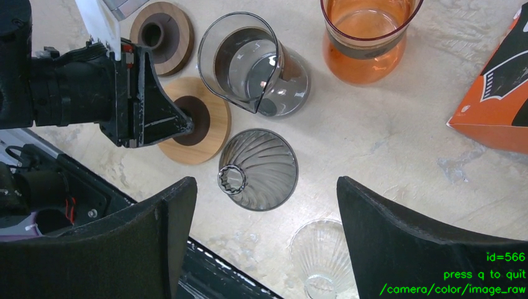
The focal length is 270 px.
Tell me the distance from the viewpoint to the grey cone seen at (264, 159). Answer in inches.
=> Approx. 13.8 inches
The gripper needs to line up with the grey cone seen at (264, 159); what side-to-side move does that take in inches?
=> Left 0.2 inches
